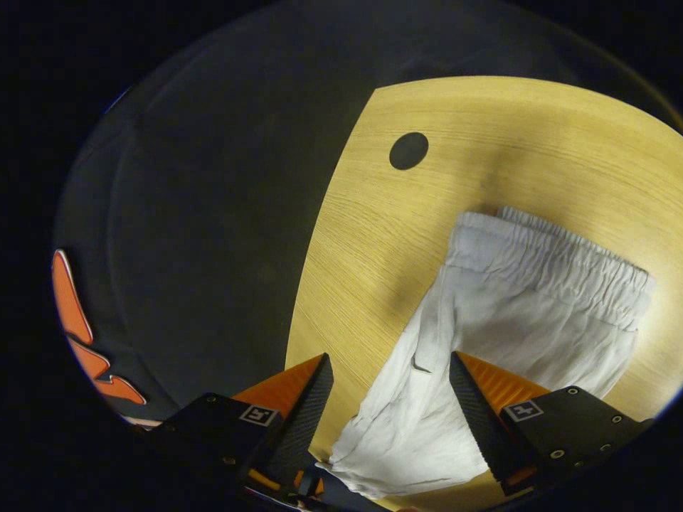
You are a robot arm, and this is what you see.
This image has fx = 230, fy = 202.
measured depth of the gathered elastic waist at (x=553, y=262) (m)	0.106
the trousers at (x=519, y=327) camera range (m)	0.120
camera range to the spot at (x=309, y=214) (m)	0.383
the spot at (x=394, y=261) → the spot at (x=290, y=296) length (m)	0.258
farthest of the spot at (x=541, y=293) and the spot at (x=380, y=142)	spot at (x=380, y=142)
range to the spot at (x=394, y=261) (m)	0.246
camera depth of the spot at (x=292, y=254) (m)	0.397
